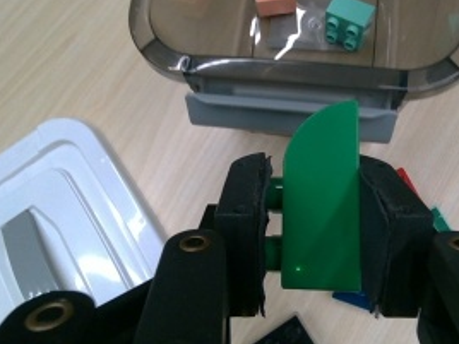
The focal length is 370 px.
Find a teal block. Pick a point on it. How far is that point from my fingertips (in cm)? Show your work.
Where the fingertips would meet: at (308, 192), depth: about 11.4 cm
Teal block: at (348, 17), depth: about 27.0 cm
Forward = object depth - fingertip depth = 27.0 - 11.4 = 15.6 cm
Right of the fingertips: about 4.2 cm
Down from the fingertips: about -11.7 cm
Straight-line distance = sqrt(forward^2 + right^2 + down^2) = sqrt(15.6^2 + 4.2^2 + (-11.7)^2) = 19.9 cm
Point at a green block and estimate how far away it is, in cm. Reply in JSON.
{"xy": [322, 201], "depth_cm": 9.4}
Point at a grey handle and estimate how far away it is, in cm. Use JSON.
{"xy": [292, 117], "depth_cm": 16.2}
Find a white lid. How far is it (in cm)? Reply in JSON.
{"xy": [76, 219], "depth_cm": 28.0}
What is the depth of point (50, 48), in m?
0.33
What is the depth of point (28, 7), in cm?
34.8
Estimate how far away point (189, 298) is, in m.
0.06
